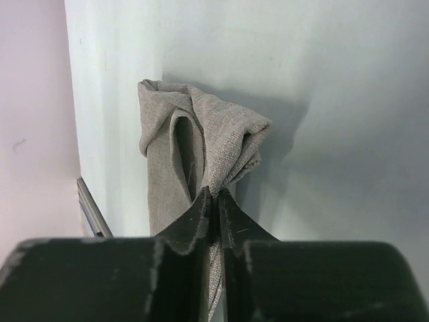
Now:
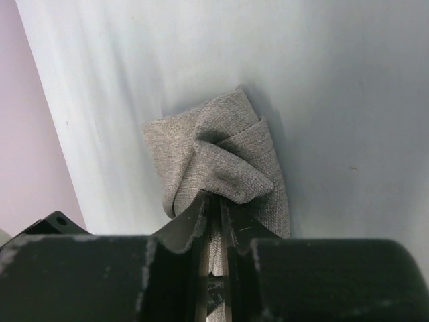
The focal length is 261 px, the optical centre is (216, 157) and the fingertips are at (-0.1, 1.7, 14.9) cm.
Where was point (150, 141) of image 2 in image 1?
[142, 98]
